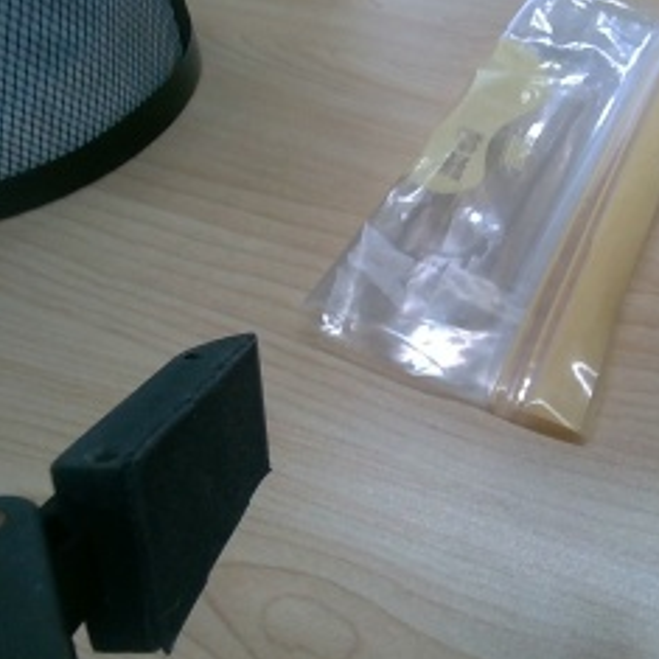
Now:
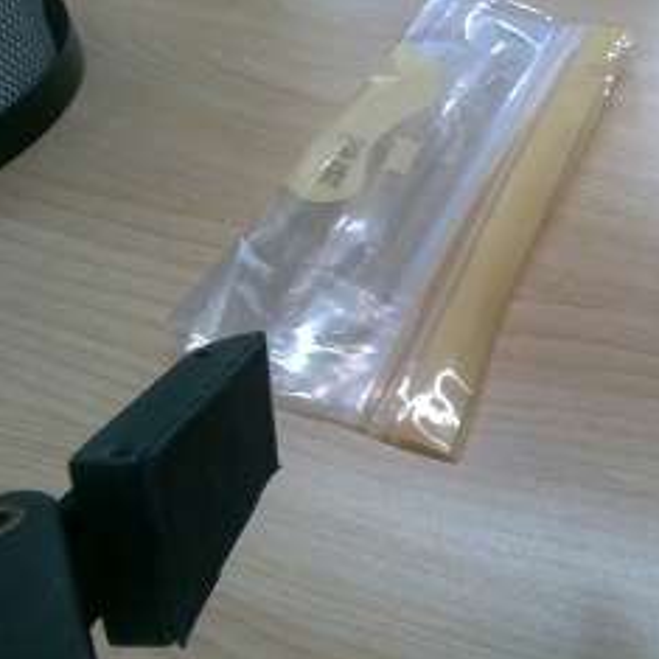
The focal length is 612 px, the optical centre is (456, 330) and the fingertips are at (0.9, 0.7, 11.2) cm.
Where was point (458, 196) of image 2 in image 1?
[570, 192]
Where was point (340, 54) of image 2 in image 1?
[441, 54]
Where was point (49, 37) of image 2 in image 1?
[178, 36]
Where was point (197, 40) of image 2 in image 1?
[304, 40]
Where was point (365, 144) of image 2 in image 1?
[483, 138]
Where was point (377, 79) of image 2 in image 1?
[485, 75]
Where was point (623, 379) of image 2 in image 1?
out of view
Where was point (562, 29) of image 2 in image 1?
out of view
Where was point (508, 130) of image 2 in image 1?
[615, 127]
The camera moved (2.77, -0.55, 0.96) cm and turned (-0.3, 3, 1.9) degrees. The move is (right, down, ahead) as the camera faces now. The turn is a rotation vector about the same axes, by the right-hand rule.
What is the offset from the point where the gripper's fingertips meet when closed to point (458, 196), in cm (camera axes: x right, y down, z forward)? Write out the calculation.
Same point in image 1: (570, 192)
Lens distortion: small
With the camera's turn undone = (570, 192) rotated by (0.3, -3, -1.9) degrees = (533, 187)
Disparity in x = 533 - 458 = 75 px
Pixels from centre = 533 - 456 = 77 px
Depth = (focal length × move right - pixels from centre × move ahead) / disparity = (612 × 2.77 - 77 × 0.96) / 75 = (1695.24 - 73.92) / 75 = 1621.32 / 75 = 21.6 cm
Right of the camera = (x - centre x) × depth / focal length = (458 - 456) × 21.6 / 612 = 0.1 cm
Down from the camera = (y - centre y) × depth / focal length = (196 - 330) × 21.6 / 612 = -4.7 cm
Offset = (right, down, depth) - fingertips = (0.1, -4.7, 21.6) - (0.9, 0.7, 11.2) = (-0.8, -5.4, 10.4) cm
Would closing now pinch that exact spot? no
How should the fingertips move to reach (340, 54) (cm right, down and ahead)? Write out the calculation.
Same point in image 1: (441, 54)
Lens distortion: small
With the camera's turn undone = (441, 54) rotated by (0.3, -3, -1.9) degrees = (400, 50)
Disparity in x = 400 - 340 = 60 px
Pixels from centre = 400 - 456 = -56 px
Depth = (focal length × move right - pixels from centre × move ahead) / disparity = (612 × 2.77 - (-56) × 0.96) / 60 = (1695.24 - (-53.76)) / 60 = 1749 / 60 = 29.1 cm
Right of the camera = (x - centre x) × depth / focal length = (340 - 456) × 29.1 / 612 = -5.5 cm
Down from the camera = (y - centre y) × depth / focal length = (54 - 330) × 29.1 / 612 = -13.1 cm
Offset = (right, down, depth) - fingertips = (-5.5, -13.1, 29.1) - (0.9, 0.7, 11.2) = (-6.4, -13.8, 17.9) cm
Would closing now pinch that exact spot? no
